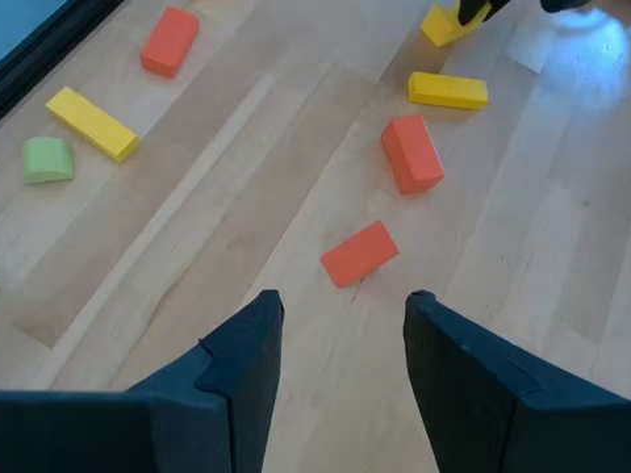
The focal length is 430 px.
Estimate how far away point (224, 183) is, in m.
0.352
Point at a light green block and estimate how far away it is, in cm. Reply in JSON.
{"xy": [47, 155], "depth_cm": 31.8}
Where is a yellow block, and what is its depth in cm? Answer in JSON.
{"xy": [70, 107], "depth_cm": 33.5}
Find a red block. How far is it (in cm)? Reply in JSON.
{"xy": [163, 51], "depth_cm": 36.6}
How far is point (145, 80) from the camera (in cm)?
36.9
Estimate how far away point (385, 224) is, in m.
0.367
